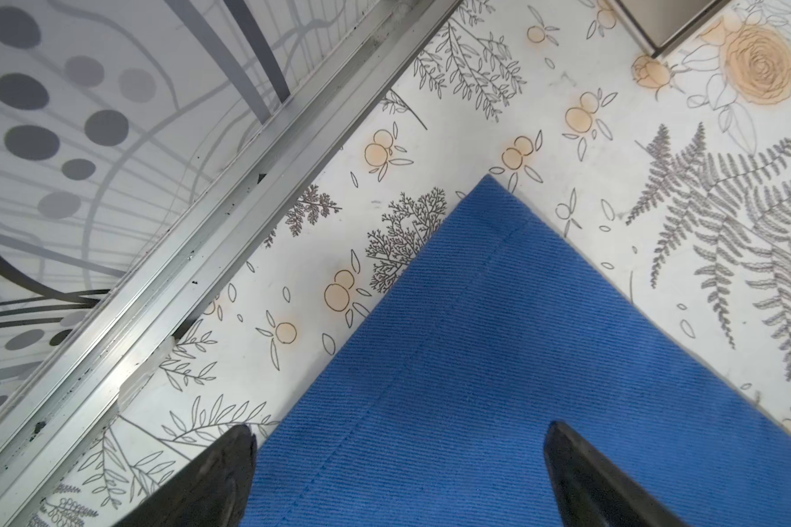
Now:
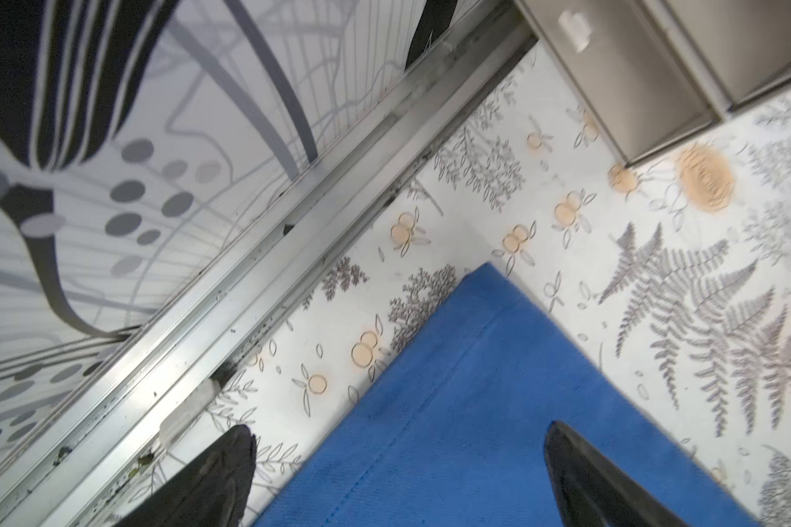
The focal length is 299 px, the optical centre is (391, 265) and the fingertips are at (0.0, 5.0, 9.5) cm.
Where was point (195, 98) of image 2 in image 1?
out of view
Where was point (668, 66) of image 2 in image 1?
out of view
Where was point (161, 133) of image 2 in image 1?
[48, 11]
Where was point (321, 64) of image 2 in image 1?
out of view
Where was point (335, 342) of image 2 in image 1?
[304, 284]
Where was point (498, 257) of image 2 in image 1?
[497, 175]
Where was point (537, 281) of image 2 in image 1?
[547, 202]
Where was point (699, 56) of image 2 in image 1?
out of view
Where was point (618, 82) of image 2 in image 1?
out of view
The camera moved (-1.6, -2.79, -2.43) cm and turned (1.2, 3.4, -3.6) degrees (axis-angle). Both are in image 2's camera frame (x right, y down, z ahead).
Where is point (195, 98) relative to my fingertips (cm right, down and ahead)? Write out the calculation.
In image 1: out of view, so can't triangulate
Depth by eye: about 10.1 cm
Right of the camera: about -6.7 cm
Down from the camera: about -5.3 cm
From the fingertips = (right, down, depth) - fingertips = (-6.7, -5.3, 10.1) - (0.0, 5.0, 9.5) = (-6.7, -10.3, 0.6) cm
Between the fingers? no
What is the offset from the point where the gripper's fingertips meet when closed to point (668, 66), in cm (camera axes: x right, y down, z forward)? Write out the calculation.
In image 1: out of view, so can't triangulate
Depth by eye: about 13.3 cm
Right of the camera: about 12.3 cm
Down from the camera: about -8.4 cm
From the fingertips = (right, down, depth) - fingertips = (12.3, -8.4, 13.3) - (0.0, 5.0, 9.5) = (12.3, -13.4, 3.8) cm
Between the fingers? no
